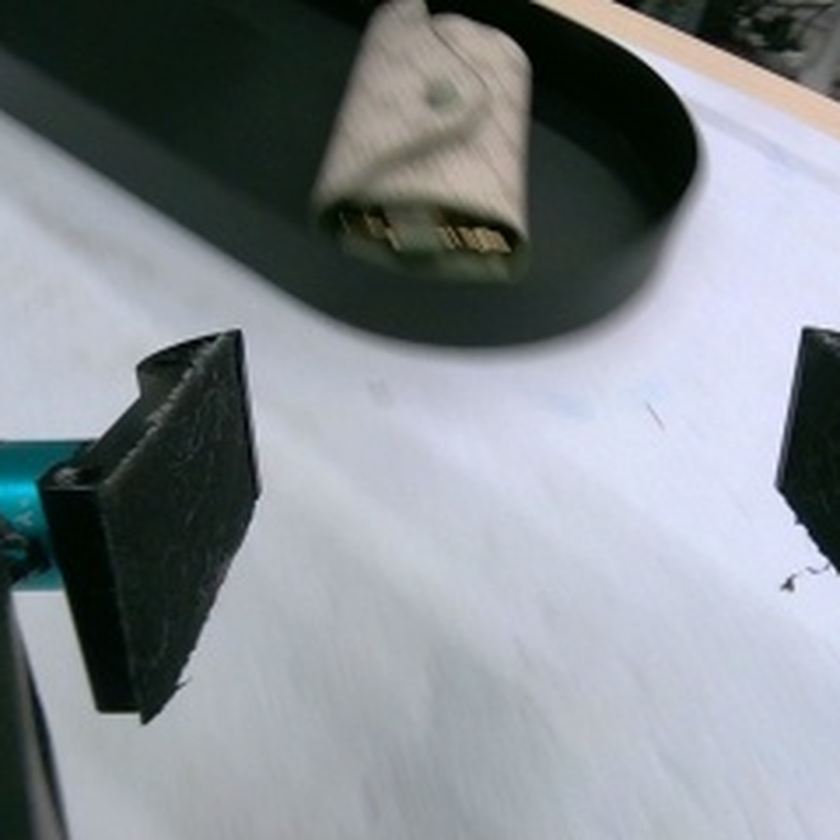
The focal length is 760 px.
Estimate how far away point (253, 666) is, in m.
0.158
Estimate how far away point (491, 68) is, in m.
0.246
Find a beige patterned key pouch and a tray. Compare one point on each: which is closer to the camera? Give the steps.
Beige patterned key pouch: pixel (418, 190), depth ≈ 21.6 cm
Tray: pixel (183, 92), depth ≈ 27.4 cm
Depths: 21.6 < 27.4
Closer to the camera: beige patterned key pouch
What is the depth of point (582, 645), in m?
0.171
